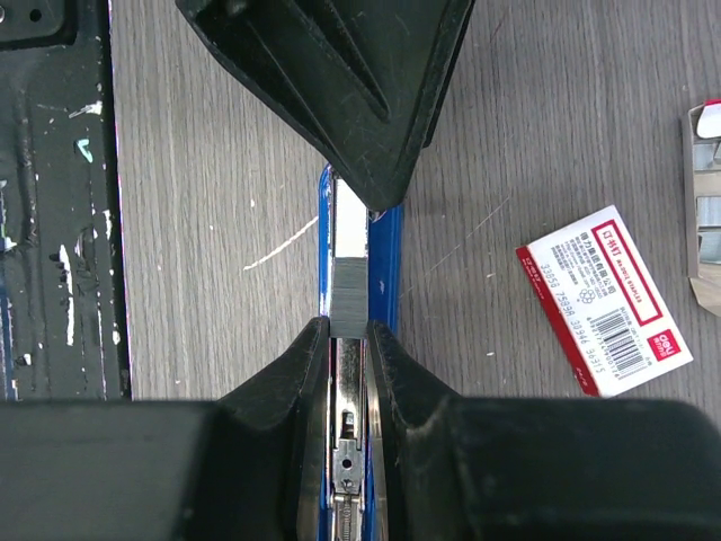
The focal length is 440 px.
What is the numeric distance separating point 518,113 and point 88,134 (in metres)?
0.205

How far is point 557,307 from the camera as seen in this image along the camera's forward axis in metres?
0.175

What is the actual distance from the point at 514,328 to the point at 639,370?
0.049 meters

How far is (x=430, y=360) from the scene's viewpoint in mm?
198

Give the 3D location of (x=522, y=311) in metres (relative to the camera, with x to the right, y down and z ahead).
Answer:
(0.073, 0.016, 0.193)

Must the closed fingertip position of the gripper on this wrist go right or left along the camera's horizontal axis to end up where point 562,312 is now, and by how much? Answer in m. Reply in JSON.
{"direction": "right", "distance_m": 0.084}

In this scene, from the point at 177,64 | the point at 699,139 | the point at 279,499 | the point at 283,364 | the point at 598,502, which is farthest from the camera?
the point at 177,64

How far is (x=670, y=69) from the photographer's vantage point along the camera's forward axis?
184 mm

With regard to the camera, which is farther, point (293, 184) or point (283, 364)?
point (293, 184)

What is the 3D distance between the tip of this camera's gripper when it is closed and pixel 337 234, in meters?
0.032

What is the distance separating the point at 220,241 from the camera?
21.0 centimetres

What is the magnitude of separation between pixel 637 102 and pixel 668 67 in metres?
0.019

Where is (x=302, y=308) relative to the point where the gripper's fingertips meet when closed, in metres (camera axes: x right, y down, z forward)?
(-0.022, -0.003, 0.056)

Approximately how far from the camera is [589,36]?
18.8 centimetres

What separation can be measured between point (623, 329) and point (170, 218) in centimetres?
20.4

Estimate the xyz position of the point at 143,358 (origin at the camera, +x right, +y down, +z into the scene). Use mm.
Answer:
(-103, 41, 215)

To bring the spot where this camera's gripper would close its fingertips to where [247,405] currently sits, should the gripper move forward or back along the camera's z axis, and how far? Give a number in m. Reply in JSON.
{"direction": "back", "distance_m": 0.073}

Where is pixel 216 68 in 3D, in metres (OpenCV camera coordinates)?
(-0.065, -0.099, 0.209)

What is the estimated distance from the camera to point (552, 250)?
174 millimetres

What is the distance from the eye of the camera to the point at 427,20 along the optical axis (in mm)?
99

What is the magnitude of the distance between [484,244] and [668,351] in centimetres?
8.1

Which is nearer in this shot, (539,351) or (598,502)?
(598,502)

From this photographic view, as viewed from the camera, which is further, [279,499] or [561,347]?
[561,347]

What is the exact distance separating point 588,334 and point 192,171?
18.8cm

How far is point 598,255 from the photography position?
173mm

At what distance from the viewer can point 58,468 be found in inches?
1.23

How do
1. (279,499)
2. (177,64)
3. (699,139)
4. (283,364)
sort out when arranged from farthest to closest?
(177,64), (699,139), (283,364), (279,499)
